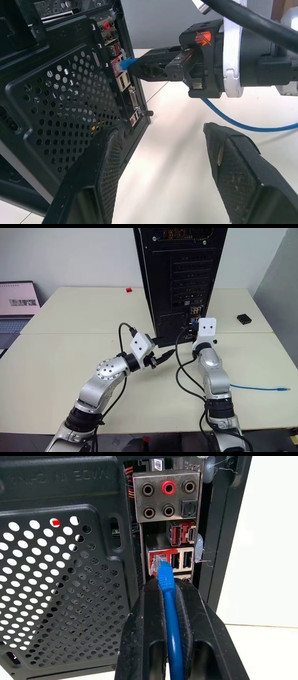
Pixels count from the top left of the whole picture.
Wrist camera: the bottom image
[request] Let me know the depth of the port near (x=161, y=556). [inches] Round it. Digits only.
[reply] 5
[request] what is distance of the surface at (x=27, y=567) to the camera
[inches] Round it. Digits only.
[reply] 5
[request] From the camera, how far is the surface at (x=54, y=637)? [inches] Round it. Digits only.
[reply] 6
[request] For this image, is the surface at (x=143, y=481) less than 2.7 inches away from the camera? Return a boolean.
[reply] false
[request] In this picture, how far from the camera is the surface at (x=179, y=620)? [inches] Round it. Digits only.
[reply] 3
